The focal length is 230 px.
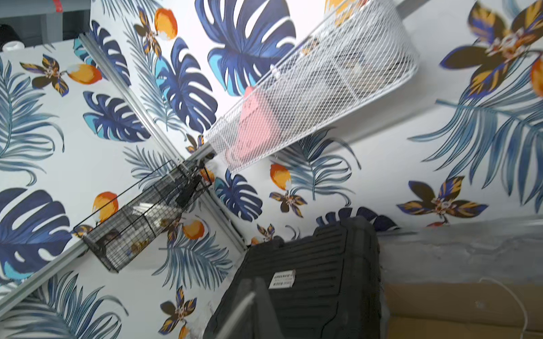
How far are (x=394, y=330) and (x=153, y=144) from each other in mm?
840

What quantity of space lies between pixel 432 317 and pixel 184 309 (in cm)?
70.0

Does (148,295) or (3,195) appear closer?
(3,195)

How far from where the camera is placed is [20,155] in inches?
22.04

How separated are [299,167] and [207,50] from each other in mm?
358

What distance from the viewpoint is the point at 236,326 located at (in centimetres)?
6.9

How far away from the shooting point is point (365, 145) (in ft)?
1.619

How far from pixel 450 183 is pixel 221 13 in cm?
55.6

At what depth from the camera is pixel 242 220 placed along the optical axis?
902 millimetres

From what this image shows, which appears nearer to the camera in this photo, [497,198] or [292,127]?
[292,127]

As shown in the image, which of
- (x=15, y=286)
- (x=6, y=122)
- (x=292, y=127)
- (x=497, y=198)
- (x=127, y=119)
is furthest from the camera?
(x=127, y=119)

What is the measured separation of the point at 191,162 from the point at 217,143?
10.65 inches

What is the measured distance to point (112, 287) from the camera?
63.5 cm

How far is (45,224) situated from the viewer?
1.845 feet

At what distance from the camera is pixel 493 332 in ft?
1.017

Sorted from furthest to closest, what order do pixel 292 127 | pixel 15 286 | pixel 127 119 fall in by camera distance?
pixel 127 119, pixel 15 286, pixel 292 127

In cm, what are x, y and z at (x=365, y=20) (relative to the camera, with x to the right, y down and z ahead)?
(13.2, -19.9, 32.9)

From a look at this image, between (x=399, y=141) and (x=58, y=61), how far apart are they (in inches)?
39.41

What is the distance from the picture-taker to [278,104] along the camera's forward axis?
0.431 metres

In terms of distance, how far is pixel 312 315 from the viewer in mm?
385

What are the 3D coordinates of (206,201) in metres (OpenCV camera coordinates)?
(-0.267, 0.121, 0.903)

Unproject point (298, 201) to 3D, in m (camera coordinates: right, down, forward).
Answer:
(0.077, 0.087, 0.687)

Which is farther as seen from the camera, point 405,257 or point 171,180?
point 171,180
